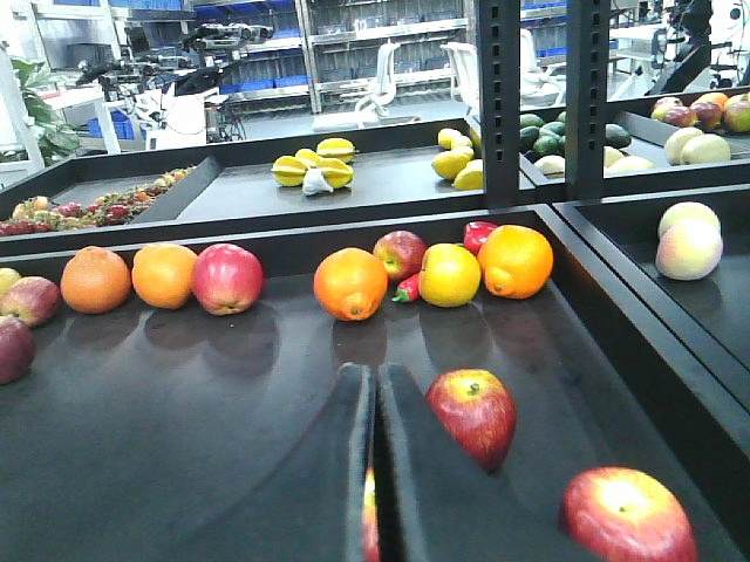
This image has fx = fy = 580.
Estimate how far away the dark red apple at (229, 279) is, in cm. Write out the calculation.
Physical size ≈ 9.4 cm
Endpoints: (192, 279), (264, 279)
Apparent size = 264 − 192 = 72 px
Depth = focal length × physical size / apparent size = 580 × 9.4 / 72 = 75.7 cm
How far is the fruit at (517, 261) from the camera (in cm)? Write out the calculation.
Physical size ≈ 8.9 cm
Endpoints: (479, 261), (552, 261)
Apparent size = 552 − 479 = 73 px
Depth = focal length × physical size / apparent size = 580 × 8.9 / 73 = 70.7 cm
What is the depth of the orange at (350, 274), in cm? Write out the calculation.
Physical size ≈ 9.3 cm
Endpoints: (350, 247), (350, 320)
Apparent size = 320 − 247 = 73 px
Depth = focal length × physical size / apparent size = 580 × 9.3 / 73 = 73.9 cm
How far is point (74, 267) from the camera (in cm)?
82.4
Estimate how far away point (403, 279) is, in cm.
80.9
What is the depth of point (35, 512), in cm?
49.0
